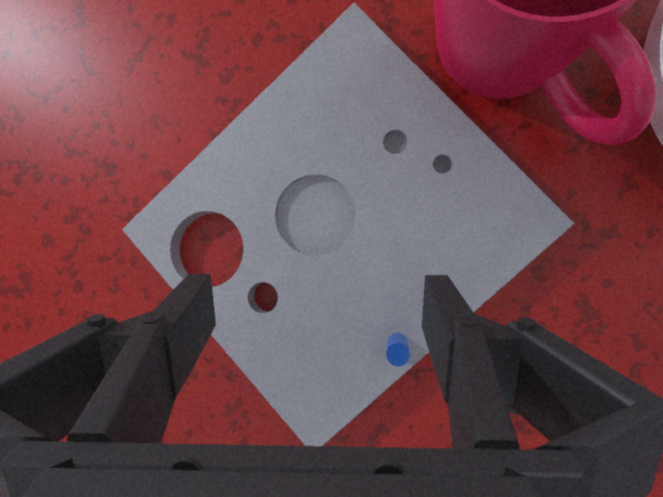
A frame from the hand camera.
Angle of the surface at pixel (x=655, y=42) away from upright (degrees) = 2°
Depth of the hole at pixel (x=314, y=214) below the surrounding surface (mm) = 4 millimetres
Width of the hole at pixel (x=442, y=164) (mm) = 9 millimetres
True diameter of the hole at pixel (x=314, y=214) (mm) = 39 millimetres
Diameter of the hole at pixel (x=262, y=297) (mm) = 15 millimetres
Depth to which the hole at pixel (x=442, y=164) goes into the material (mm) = 6 millimetres
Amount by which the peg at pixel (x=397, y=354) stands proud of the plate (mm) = 27 millimetres
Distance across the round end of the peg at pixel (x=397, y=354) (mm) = 9 millimetres
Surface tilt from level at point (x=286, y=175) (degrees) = 0°
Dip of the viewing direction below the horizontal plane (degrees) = 82°
